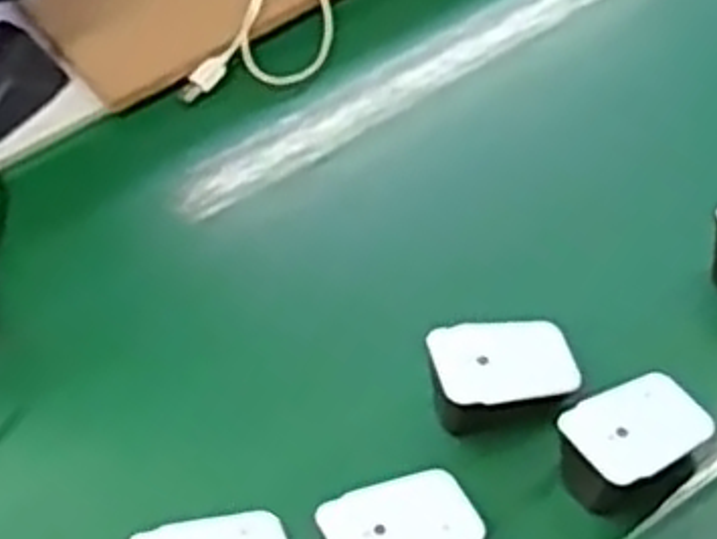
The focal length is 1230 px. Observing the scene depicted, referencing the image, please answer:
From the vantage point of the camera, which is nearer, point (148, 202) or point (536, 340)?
point (536, 340)

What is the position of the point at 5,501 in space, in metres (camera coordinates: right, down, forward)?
(-0.170, 0.112, 0.590)

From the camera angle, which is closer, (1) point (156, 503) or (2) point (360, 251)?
(1) point (156, 503)

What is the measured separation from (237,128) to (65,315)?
0.527ft

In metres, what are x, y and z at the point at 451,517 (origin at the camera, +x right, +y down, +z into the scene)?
(0.041, 0.110, 0.537)

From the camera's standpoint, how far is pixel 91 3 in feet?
2.603

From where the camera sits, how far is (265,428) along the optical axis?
2.034 feet

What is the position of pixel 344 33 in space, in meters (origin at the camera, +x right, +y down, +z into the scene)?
(-0.009, -0.145, 0.773)

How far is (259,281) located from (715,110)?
0.929ft

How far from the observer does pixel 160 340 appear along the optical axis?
63.7 cm

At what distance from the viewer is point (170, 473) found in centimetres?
59.8

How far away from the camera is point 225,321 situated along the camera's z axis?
65.1 centimetres

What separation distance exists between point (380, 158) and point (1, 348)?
0.789 feet

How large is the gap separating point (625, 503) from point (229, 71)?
1.169 feet

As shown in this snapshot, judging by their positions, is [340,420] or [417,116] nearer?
[340,420]

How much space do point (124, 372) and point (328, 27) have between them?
10.61 inches

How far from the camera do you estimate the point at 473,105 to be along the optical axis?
2.437 feet

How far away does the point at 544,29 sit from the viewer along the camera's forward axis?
0.771 metres

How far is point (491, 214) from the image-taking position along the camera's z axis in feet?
2.319

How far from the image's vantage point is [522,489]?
0.567 m

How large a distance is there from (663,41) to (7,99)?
393 millimetres
